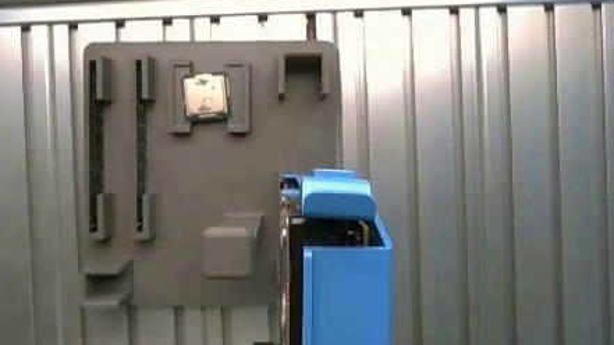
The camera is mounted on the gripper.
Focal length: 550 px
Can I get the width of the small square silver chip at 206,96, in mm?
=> approximately 34 mm
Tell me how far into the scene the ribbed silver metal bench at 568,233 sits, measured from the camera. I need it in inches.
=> approximately 18.1 in
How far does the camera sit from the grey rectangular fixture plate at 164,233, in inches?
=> approximately 17.8 in
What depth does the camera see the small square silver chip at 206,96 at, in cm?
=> approximately 43.9 cm
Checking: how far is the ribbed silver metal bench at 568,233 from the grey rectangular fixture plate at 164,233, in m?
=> approximately 0.337 m
